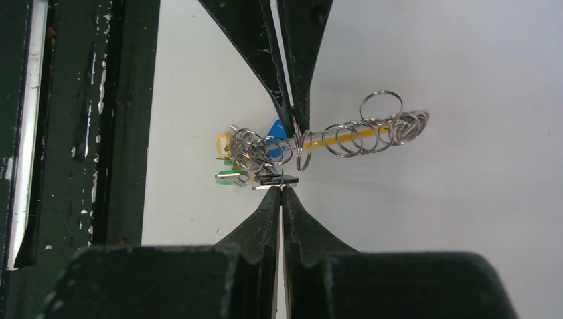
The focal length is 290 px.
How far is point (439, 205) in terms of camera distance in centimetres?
34.9

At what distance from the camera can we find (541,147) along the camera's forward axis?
39.6 centimetres

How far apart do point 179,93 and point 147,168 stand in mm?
77

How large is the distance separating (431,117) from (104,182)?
14.44 inches

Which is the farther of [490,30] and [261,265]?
[490,30]

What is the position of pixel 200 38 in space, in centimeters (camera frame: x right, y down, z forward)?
(-8.3, -12.0, 28.1)

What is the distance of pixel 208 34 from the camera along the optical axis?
0.283 metres

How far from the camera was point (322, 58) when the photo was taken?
316 mm

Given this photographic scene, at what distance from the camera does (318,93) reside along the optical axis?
1.026 ft

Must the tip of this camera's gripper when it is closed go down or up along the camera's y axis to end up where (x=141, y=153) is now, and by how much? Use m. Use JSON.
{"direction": "up", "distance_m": 0.023}

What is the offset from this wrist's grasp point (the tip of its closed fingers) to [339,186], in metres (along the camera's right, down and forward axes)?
(0.063, 0.012, 0.166)

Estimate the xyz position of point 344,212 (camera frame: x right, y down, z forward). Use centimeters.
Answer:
(6.6, 5.8, 31.5)

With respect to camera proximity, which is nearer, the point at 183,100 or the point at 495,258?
the point at 183,100

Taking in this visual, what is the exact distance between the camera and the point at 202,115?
0.279 meters

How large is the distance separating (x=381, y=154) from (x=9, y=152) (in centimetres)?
35.3

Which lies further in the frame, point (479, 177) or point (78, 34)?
point (479, 177)

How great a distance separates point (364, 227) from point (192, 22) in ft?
0.922

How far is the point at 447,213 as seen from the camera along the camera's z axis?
35.1 centimetres

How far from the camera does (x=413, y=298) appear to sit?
0.100 ft

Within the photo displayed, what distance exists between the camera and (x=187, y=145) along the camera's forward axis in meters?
0.275

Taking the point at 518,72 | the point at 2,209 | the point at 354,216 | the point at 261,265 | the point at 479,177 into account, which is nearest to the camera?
the point at 261,265

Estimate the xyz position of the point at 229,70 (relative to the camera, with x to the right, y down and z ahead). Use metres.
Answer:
(-0.055, -0.090, 0.288)

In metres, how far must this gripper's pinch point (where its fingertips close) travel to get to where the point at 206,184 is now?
0.148

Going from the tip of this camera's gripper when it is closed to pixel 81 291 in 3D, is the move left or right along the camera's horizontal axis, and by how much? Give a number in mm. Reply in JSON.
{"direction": "left", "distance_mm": 20}

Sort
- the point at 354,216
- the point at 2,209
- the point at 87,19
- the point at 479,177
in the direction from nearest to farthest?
1. the point at 2,209
2. the point at 87,19
3. the point at 354,216
4. the point at 479,177

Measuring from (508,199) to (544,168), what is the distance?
3.07 inches

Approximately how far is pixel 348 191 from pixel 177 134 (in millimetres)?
188
